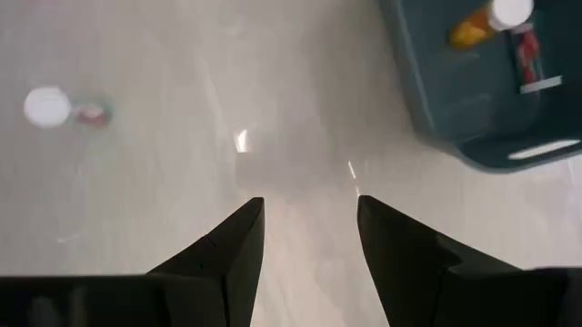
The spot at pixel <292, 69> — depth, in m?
roughly 0.260 m
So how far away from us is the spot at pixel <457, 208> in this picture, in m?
roughly 0.269 m
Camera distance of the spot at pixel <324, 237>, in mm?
roughly 271 mm
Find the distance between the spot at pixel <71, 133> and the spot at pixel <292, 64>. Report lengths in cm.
roughly 20.7 cm
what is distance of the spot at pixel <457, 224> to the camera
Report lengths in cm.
roughly 27.0 cm
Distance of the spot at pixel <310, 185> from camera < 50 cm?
yes
